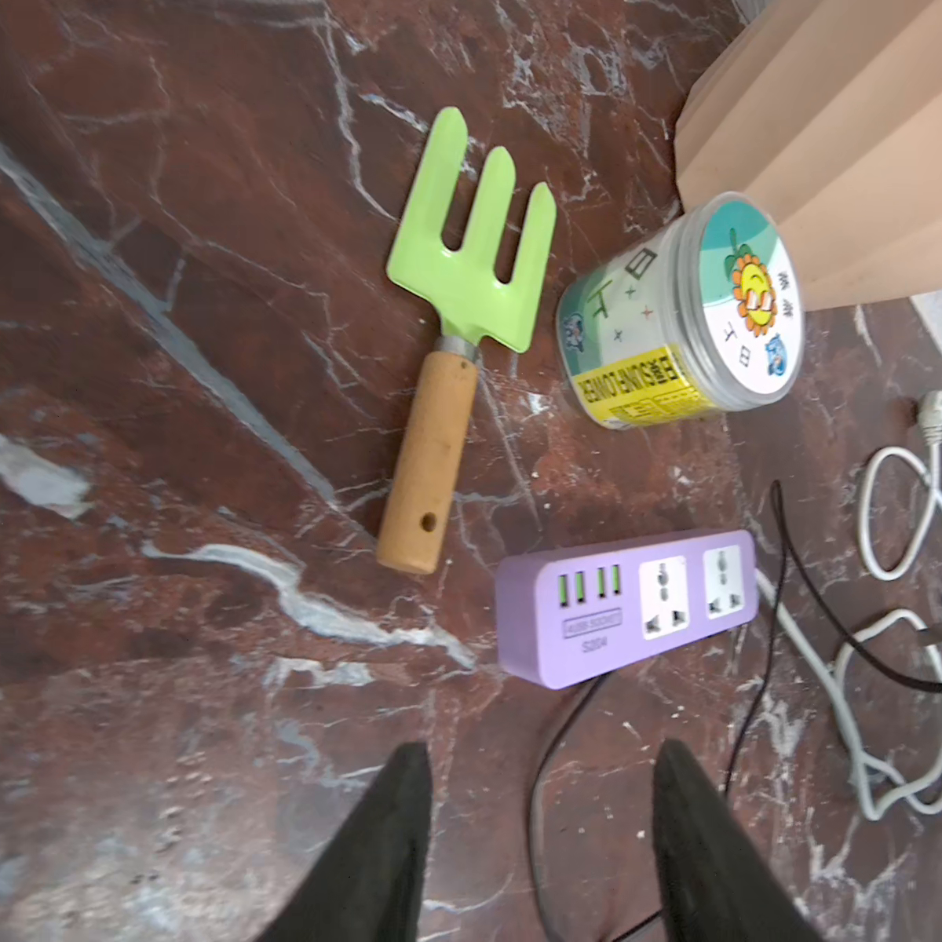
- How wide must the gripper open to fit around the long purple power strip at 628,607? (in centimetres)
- Something like 5.2 centimeters.
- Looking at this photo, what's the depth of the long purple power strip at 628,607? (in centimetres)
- 24.3 centimeters or so.
